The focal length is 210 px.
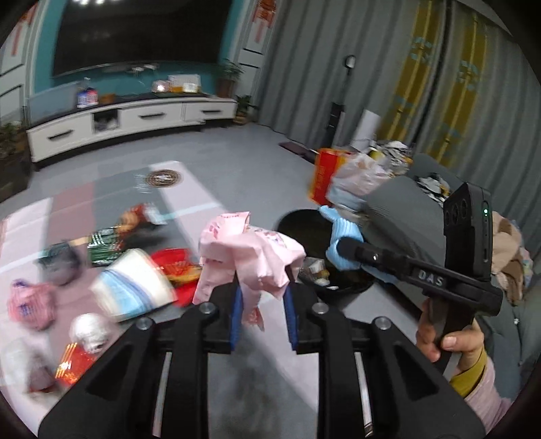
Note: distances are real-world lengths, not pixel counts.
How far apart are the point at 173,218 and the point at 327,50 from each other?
2316mm

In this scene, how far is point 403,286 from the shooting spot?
0.72m

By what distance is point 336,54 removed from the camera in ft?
5.06

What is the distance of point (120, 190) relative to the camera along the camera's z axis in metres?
0.37

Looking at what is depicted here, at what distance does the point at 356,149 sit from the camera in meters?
1.50

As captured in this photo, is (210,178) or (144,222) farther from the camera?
(210,178)

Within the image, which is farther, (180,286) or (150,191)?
(150,191)

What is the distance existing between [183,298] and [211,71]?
2.33 metres

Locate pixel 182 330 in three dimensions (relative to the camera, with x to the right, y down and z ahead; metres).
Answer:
(-0.028, 0.040, 0.063)

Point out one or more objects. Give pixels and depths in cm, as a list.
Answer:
- black trash bin [305,220]: 45.9 cm
- floor mat [190,203]: 39.1 cm
- crumpled pink wrapper [251,252]: 11.1 cm
- white TV cabinet [129,119]: 131.2 cm
- grey sofa [423,216]: 68.7 cm

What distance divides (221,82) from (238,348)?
235.5 cm

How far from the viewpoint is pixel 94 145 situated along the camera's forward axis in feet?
4.04

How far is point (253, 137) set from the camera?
208.5 cm

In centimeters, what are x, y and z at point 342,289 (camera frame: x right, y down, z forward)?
(12.4, 11.2, 29.0)

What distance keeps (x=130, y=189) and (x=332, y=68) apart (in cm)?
219.7

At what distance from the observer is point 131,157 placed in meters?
1.28

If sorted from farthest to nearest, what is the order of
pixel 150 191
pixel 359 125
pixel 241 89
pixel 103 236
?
pixel 241 89, pixel 359 125, pixel 150 191, pixel 103 236

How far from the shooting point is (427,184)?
934 mm
